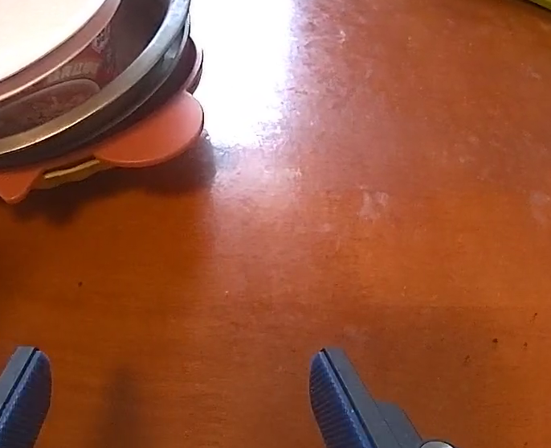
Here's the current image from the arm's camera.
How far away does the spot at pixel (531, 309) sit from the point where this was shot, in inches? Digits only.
6.8
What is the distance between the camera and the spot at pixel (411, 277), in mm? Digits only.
183
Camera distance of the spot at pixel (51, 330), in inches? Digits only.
6.4
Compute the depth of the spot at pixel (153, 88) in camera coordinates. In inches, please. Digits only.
6.9
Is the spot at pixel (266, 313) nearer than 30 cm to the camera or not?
Yes
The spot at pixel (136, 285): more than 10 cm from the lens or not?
Yes
